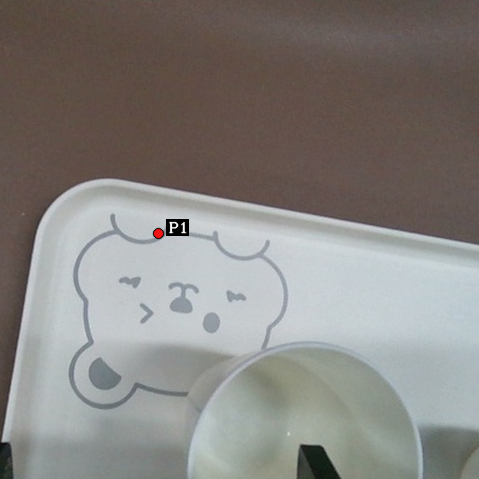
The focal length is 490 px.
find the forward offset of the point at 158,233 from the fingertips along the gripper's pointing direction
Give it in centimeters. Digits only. 7.6
